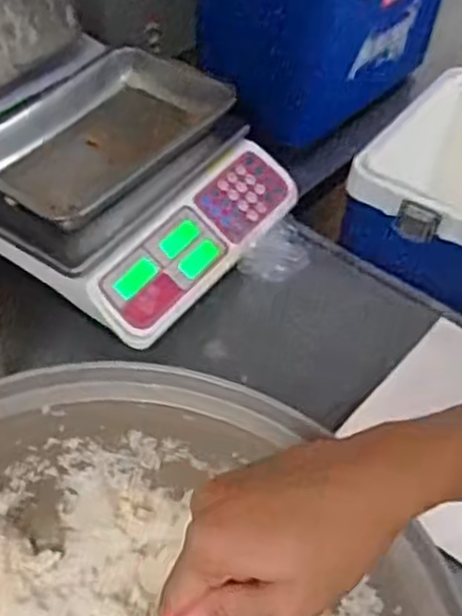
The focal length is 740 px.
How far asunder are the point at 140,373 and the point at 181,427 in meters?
0.060

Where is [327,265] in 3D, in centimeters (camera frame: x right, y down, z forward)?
(11.6, -5.0, 97.4)

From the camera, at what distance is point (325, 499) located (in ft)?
1.121

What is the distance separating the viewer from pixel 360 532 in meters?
0.345

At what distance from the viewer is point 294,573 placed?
0.333 meters

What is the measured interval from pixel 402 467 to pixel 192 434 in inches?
11.20

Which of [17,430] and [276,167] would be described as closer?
[17,430]

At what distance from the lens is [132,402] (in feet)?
1.981

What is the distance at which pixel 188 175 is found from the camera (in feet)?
3.006

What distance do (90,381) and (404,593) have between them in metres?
0.282

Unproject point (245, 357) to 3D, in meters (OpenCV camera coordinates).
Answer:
(0.014, 0.060, 0.876)

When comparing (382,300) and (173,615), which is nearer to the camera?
(173,615)

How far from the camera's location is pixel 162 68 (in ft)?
3.316

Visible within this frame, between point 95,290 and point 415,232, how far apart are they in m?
0.373

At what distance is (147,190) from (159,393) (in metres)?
0.350

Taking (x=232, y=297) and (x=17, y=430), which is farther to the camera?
(x=232, y=297)

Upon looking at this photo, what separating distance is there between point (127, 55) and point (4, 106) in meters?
0.179

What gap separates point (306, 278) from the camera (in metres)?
0.944

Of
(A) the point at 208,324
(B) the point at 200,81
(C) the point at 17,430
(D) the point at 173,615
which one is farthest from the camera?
(B) the point at 200,81

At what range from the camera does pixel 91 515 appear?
663 mm

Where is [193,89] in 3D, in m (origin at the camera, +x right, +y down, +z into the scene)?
(-0.056, -0.283, 1.010)

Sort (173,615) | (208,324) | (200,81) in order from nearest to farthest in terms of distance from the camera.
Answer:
(173,615) → (208,324) → (200,81)

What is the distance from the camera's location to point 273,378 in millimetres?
867
